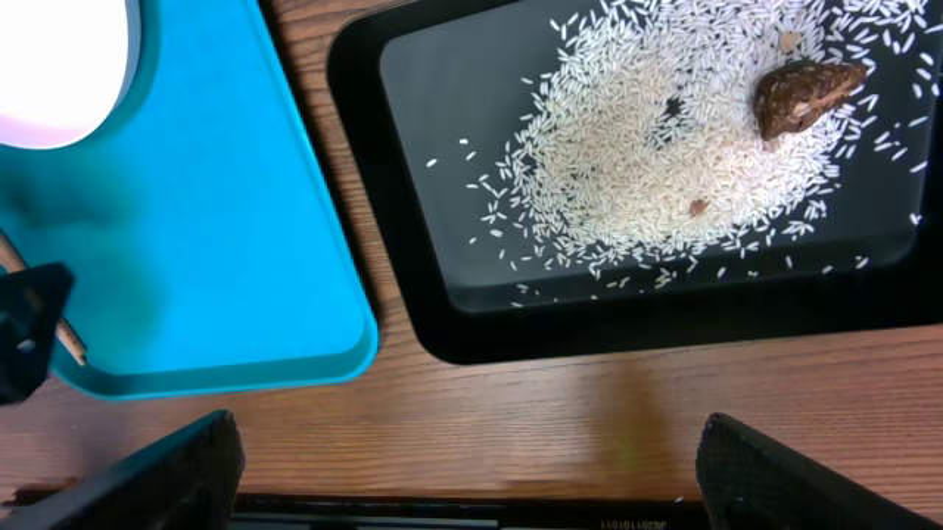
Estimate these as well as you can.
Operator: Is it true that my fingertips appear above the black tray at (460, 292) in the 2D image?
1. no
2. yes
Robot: 1. no
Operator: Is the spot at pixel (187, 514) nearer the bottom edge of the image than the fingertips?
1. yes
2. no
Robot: 1. yes
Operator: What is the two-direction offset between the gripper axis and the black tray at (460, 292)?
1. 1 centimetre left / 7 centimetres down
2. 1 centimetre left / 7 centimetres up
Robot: 1. 1 centimetre left / 7 centimetres down
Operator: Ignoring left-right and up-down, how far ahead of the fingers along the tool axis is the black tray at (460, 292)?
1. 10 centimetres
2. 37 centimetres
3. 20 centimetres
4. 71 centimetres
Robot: 3. 20 centimetres
